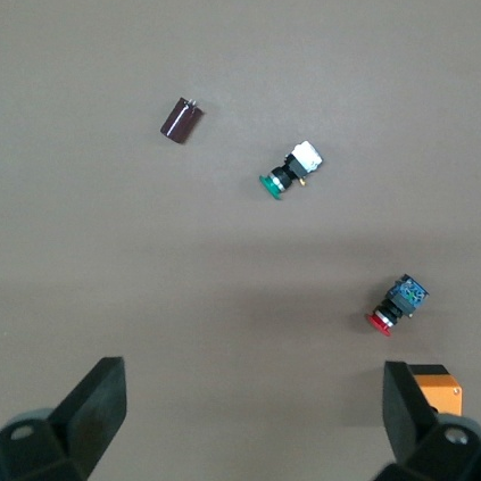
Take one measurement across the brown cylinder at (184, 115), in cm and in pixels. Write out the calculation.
Real span ≈ 5.5 cm
Endpoints: (170, 138), (194, 101)
Span in the image = √((194 − 170)² + (138 − 101)²) = 44 px
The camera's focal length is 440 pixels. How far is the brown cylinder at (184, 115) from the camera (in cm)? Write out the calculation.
Distance from the camera = focal length × real span / span in the image = 440 × 5.5 / 44 = 55.0 cm
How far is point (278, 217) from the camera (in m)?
0.58
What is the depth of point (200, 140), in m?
0.57
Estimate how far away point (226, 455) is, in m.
0.61
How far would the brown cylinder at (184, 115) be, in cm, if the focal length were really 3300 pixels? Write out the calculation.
Distance from the camera = focal length × real span / span in the image = 3300 × 5.5 / 44 = 412.5 cm
